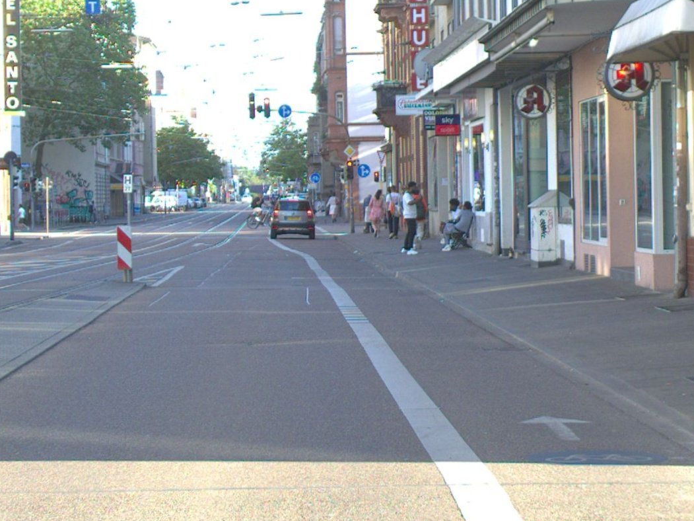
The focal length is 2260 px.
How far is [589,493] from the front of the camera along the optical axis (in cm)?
1097

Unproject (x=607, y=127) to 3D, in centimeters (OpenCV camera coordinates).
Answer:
(404, -204, 3513)

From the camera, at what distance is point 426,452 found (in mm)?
13071

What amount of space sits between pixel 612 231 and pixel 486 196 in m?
23.6

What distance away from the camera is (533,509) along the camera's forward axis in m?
10.6

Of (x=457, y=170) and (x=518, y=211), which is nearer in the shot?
(x=518, y=211)

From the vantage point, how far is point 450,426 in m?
14.6

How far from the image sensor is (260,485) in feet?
38.0

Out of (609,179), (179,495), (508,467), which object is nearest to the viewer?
(179,495)

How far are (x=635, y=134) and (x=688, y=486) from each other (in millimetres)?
21963

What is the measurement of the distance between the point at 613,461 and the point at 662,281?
17895 millimetres

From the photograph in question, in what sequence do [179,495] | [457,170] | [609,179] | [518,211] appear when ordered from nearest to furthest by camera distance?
[179,495] → [609,179] → [518,211] → [457,170]

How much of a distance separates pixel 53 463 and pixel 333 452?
1622 mm

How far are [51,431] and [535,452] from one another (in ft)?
10.9

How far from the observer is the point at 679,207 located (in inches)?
1150

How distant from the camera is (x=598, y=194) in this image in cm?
3657

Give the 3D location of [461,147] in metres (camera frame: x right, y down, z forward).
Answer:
(3.49, -3.43, 69.01)

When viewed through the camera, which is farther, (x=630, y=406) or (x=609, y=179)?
(x=609, y=179)

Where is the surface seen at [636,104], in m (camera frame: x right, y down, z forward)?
(4.21, -2.24, 32.92)

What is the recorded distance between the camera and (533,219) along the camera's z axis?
4956cm

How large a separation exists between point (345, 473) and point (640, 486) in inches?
63.8

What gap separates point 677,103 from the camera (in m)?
29.2
